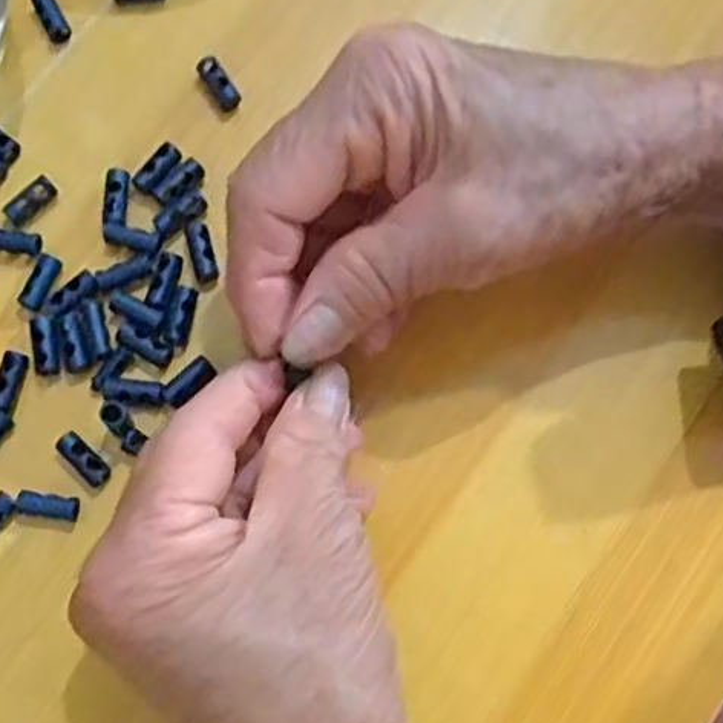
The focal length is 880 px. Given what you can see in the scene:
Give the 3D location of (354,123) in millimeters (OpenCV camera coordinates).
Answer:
(-2, -57, 216)

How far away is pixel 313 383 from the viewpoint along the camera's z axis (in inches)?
9.68

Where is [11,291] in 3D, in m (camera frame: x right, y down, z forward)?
(-0.114, -0.023, 0.281)

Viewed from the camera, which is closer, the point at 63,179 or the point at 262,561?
the point at 262,561

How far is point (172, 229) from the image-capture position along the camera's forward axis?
28.7 cm

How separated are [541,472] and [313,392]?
0.08 meters

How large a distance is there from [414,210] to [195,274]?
9.1 cm

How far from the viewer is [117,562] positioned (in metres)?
0.20

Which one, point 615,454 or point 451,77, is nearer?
point 451,77

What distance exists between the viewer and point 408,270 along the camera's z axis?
0.741 feet

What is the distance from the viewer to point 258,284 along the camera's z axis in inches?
9.17

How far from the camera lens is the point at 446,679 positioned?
258 millimetres

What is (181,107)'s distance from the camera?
30.3 centimetres

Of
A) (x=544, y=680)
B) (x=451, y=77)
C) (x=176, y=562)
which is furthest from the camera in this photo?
(x=544, y=680)

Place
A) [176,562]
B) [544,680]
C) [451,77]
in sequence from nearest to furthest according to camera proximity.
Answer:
1. [176,562]
2. [451,77]
3. [544,680]

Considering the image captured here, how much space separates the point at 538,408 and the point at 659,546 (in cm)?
5.7

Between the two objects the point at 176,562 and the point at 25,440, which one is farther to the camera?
the point at 25,440

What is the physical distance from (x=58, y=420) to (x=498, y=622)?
151mm

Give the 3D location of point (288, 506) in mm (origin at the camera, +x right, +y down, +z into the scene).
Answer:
(-18, 36, 213)

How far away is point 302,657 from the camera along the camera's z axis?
0.19 m

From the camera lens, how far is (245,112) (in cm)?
30.3

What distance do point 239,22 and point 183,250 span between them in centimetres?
8.9

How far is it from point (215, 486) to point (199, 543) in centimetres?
1.7
